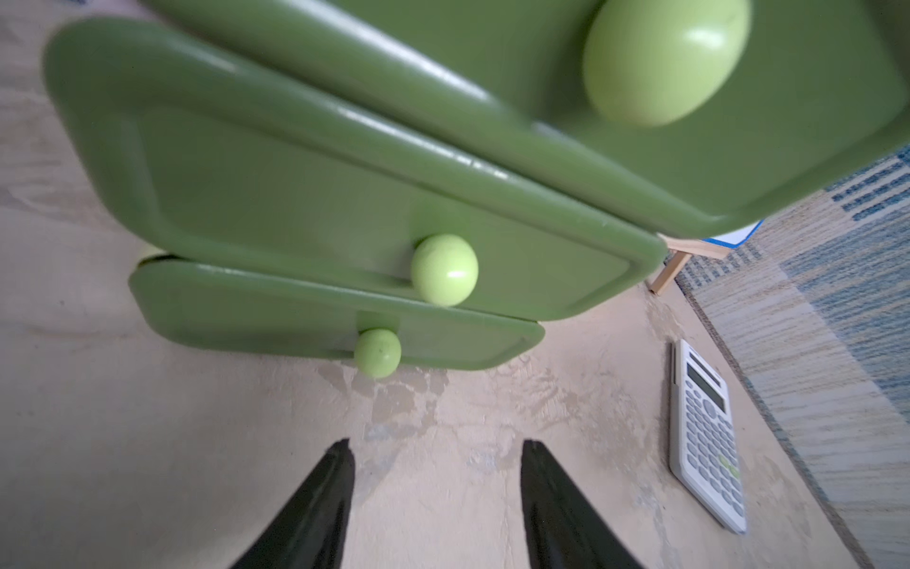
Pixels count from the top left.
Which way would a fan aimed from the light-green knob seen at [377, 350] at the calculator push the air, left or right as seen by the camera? Right
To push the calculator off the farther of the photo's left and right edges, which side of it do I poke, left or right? Right
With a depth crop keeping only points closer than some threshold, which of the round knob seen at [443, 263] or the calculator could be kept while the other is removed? The round knob
